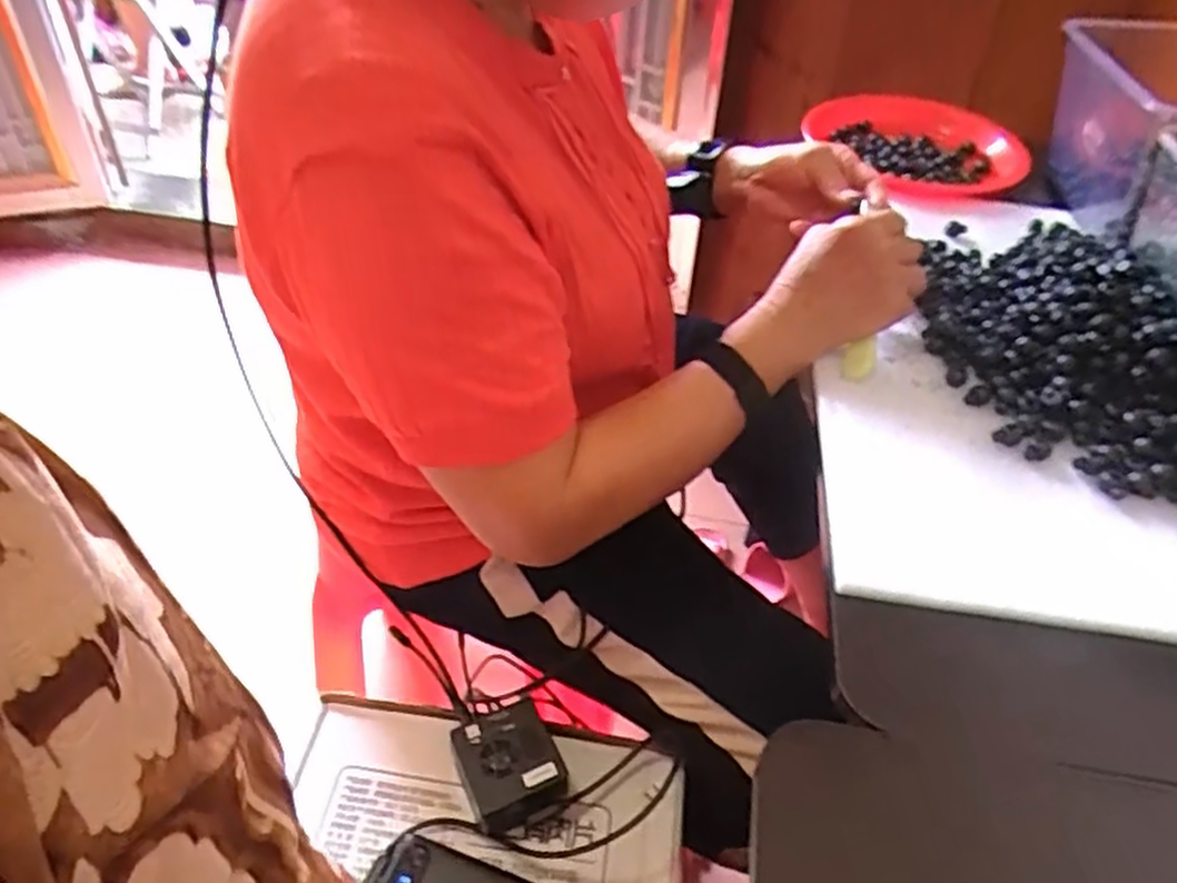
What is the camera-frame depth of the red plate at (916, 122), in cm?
92.5
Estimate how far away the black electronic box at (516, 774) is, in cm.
67.8
